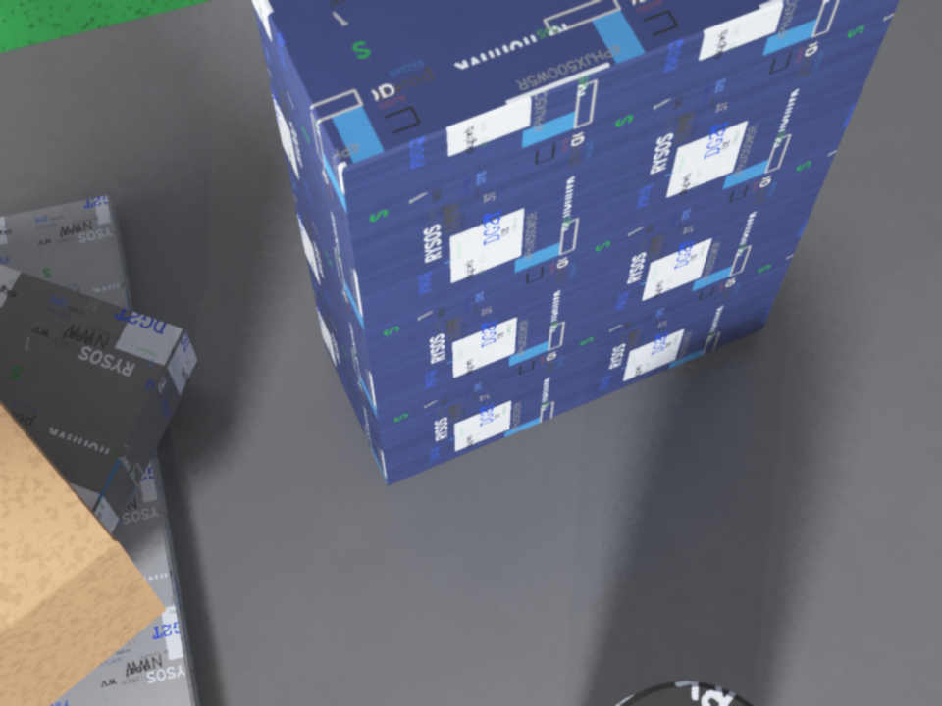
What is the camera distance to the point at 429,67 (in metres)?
0.373

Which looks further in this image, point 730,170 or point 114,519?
point 114,519

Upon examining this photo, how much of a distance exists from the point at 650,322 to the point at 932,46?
0.701 ft

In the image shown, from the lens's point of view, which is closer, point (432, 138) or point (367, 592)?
point (432, 138)

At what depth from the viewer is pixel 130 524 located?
0.548 m

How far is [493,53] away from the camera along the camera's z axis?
37.5 centimetres

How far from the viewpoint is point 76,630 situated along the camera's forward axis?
461 mm

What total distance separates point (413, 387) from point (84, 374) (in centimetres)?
12.6

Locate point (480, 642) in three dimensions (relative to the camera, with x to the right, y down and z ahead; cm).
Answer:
(0.3, 10.4, 54.6)

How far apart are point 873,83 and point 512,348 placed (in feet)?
0.780

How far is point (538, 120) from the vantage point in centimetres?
38.0

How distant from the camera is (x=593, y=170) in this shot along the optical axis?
1.365ft

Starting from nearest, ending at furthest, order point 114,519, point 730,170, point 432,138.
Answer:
point 432,138, point 730,170, point 114,519

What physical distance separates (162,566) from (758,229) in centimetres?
23.9

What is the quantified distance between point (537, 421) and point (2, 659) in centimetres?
22.1

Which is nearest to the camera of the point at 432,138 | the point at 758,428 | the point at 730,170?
the point at 432,138

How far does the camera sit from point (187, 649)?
0.537 meters

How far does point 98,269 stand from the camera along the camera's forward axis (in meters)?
0.590

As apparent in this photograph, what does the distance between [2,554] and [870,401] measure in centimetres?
32.6

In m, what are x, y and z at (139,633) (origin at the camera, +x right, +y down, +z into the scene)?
(-0.116, 0.098, 0.532)

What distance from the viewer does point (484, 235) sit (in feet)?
1.387

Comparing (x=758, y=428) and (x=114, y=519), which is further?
(x=758, y=428)

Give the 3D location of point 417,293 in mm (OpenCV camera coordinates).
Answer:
(-15, -17, 437)
